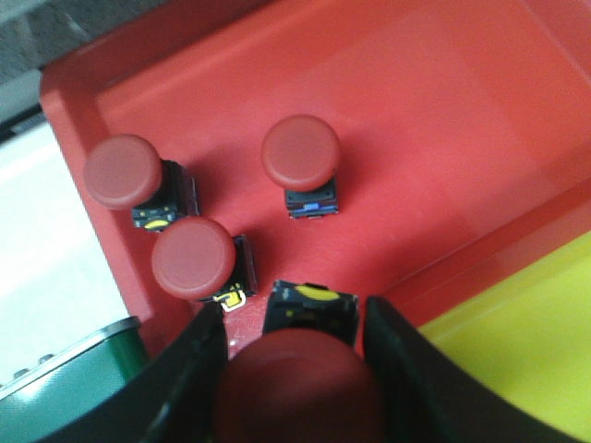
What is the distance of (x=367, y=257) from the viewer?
0.891 ft

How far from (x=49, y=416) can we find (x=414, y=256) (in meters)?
0.20

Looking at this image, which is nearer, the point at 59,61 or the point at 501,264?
the point at 501,264

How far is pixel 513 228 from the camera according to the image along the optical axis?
25.7 centimetres

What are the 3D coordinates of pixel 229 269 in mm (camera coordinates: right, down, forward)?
(-29, 27, 206)

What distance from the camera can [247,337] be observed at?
0.27 m

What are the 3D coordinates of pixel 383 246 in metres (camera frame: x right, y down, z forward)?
(0.054, 0.022, 0.272)

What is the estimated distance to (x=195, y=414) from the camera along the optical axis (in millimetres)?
80

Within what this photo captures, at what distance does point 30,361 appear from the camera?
0.28 meters

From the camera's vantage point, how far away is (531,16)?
0.982ft

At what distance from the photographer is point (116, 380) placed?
0.673 ft

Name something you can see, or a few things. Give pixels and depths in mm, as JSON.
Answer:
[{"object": "red tray", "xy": [443, 139], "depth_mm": 284}, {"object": "red button", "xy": [299, 392], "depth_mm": 88}]

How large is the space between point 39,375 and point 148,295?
0.06 metres

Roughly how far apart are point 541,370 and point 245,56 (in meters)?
0.26

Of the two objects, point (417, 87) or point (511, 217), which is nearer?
point (511, 217)

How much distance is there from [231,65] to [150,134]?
7.3 centimetres

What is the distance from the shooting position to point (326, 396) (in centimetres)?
8.7

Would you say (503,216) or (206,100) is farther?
(206,100)
